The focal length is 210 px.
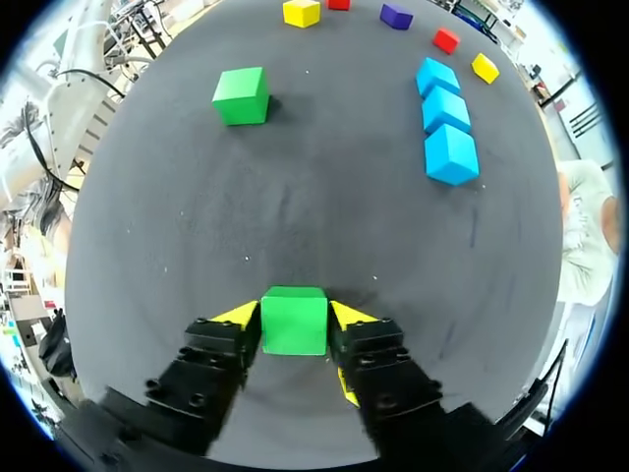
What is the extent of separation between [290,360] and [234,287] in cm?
5.8

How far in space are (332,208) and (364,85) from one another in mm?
111

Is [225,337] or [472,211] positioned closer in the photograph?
[225,337]

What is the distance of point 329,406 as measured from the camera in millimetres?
105

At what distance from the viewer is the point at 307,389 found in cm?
10.8

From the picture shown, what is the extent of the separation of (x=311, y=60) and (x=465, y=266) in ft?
0.687

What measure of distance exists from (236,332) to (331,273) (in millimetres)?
67

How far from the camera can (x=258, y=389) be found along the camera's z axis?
0.354 feet

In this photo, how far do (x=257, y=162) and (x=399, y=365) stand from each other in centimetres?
12.9

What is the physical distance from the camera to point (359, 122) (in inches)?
5.07

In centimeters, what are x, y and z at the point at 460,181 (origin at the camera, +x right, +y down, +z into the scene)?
(11.4, -3.4, 11.4)

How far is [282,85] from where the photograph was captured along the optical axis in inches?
5.28

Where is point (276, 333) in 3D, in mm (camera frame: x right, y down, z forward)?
(-11, 49, 87)

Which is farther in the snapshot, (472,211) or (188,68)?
(188,68)

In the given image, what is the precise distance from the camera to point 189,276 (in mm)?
118

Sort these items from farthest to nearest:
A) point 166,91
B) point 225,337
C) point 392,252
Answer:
point 166,91
point 392,252
point 225,337

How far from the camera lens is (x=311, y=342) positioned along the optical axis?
8.6 cm

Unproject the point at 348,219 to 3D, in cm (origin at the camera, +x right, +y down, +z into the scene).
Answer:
(2.8, -0.5, 12.1)

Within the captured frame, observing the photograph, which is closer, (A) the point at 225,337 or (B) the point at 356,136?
(A) the point at 225,337

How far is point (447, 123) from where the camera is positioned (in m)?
0.108

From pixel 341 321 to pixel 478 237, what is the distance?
0.427ft

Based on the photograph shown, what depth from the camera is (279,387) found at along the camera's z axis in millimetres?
108

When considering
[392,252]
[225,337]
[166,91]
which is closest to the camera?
[225,337]
